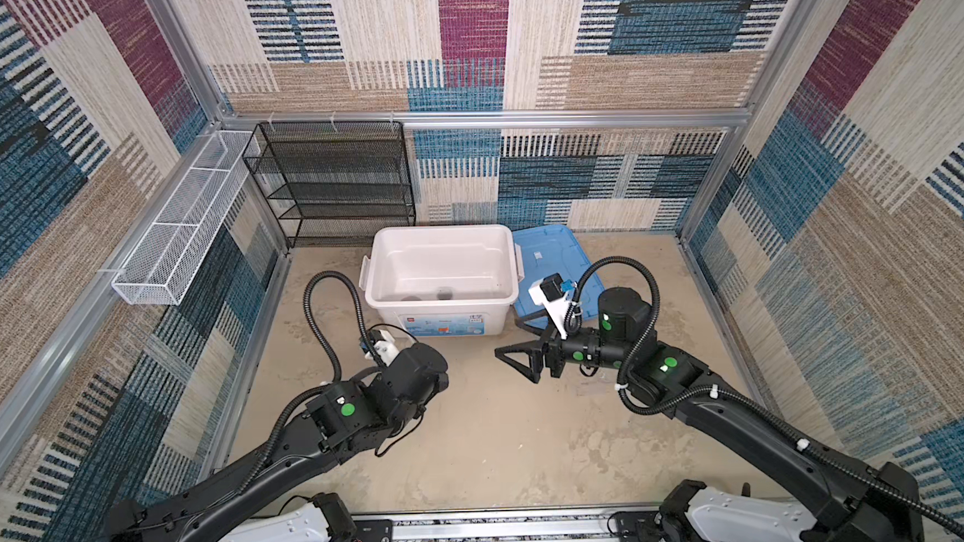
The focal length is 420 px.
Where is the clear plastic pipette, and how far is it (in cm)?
(440, 409), 90.3 cm
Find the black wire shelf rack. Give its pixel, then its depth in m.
(323, 183), 1.122 m
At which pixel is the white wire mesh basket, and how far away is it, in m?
(164, 265), 0.717 m
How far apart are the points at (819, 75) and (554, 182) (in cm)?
57.1
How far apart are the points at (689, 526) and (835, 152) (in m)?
0.703
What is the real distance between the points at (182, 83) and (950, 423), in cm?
142.0
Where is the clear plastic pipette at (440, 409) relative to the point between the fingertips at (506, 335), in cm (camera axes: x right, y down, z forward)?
-12.4, 18.6, 20.2
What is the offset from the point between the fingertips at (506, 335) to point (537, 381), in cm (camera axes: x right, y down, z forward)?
3.9, 5.8, -7.1
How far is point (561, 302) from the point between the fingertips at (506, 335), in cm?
12.7
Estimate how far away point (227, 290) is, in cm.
98.9
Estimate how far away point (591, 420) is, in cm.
88.9
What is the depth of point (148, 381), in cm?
73.9
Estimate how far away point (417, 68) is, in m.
0.895
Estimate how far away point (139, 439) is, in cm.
71.6
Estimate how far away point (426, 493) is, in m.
0.796
